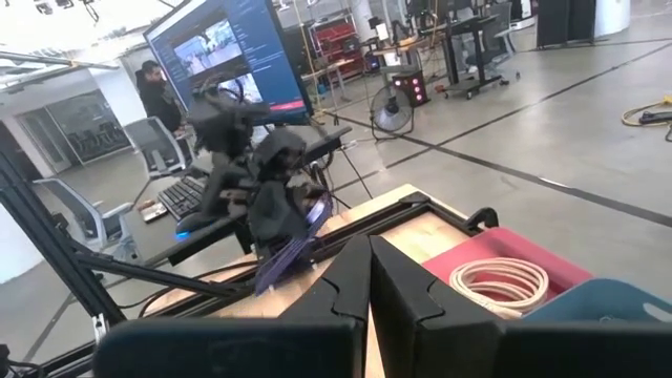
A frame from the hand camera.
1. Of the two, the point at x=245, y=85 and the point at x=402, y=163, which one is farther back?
The point at x=402, y=163.
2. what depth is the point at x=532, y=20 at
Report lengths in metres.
Approximately 6.02 m.
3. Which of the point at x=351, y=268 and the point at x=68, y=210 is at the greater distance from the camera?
The point at x=68, y=210.
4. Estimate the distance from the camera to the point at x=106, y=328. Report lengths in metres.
Approximately 0.66 m.
